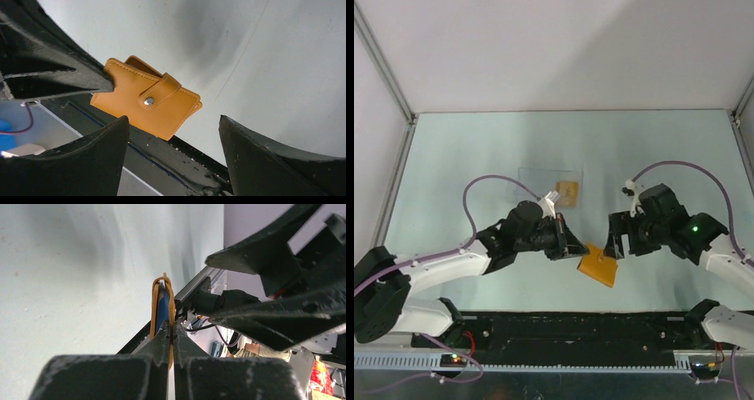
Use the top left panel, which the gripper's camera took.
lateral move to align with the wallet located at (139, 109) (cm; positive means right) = -3.8
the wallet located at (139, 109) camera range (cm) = 18.9
